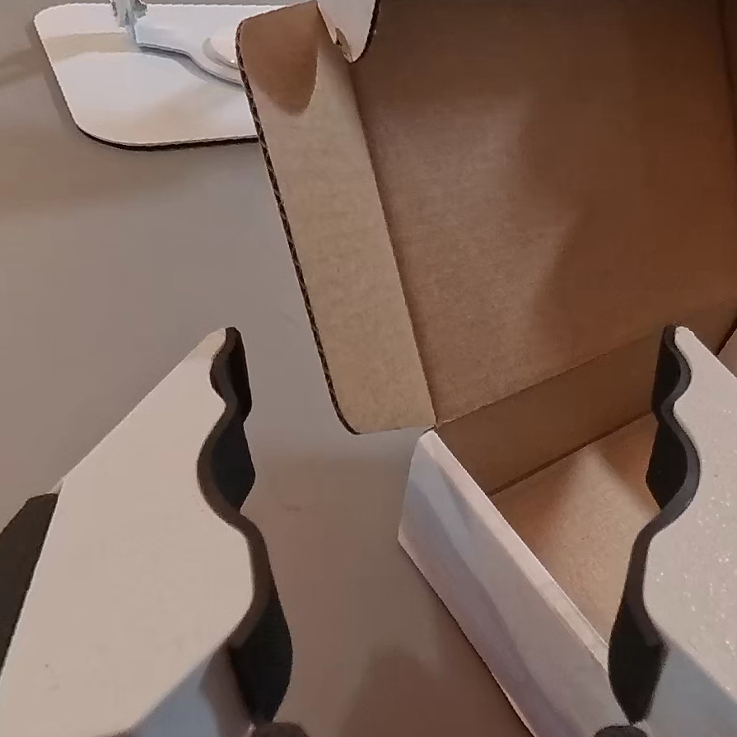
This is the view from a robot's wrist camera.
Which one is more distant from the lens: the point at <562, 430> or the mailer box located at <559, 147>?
The point at <562, 430>
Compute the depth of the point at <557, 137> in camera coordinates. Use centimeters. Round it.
18 cm
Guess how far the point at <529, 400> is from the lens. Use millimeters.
196 mm
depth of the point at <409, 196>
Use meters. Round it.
0.16 m
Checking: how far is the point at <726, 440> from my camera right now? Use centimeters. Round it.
9 cm
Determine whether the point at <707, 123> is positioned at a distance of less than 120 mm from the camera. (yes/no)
No
